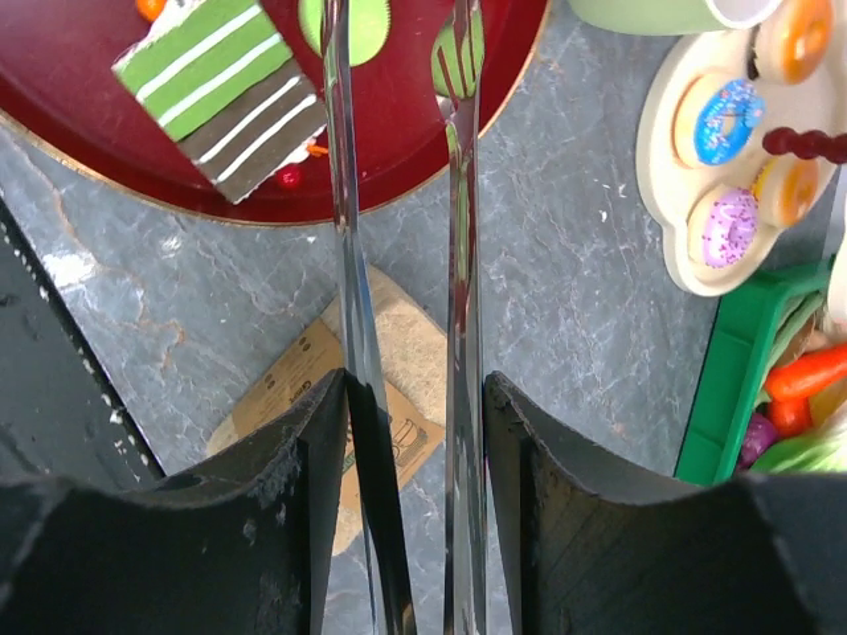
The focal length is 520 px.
[request] Suppose a haze effect is added that grows stronger toward the bottom of the picture; which of the pink pastry or the blue donut looks hazier?
[reply] the pink pastry
[request] Which half of the photo could you skip when looking for the blue donut, left or right?
[reply] left
[request] Someone directly behind the camera, looking where it looks, wants to face the blue donut. Should they turn left or right?
[reply] right
